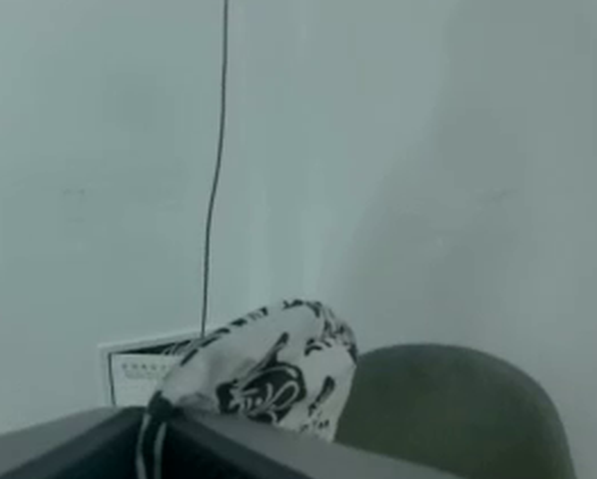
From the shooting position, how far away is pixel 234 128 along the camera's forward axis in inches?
26.75

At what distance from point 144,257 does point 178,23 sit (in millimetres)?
464

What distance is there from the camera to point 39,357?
469mm

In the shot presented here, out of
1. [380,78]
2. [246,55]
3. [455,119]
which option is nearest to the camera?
[455,119]

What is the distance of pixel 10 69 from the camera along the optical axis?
386 millimetres

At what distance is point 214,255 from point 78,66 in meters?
0.444

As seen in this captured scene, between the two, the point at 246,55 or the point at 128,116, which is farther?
the point at 246,55

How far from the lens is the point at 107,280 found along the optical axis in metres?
0.543

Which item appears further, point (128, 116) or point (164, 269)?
point (164, 269)

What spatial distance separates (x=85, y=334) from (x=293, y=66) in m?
0.675

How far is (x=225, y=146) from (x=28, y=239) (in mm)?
418

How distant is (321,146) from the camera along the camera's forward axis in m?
0.679

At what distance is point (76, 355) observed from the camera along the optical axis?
515mm

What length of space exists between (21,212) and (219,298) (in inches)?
16.79

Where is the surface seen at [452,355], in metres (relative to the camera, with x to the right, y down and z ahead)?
(0.193, 0.135, 0.433)

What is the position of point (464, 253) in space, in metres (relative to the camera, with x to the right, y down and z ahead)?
(0.225, 0.018, 0.492)

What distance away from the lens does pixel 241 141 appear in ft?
2.269

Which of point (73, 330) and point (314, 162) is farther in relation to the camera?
point (314, 162)

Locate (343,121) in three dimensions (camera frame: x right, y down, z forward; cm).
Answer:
(8.7, -20.6, 62.9)

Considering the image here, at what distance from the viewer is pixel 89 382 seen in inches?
21.20

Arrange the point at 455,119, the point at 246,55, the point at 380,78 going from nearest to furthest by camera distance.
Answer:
the point at 455,119 < the point at 380,78 < the point at 246,55

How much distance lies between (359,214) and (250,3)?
47.9 cm

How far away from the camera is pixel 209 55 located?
0.628m
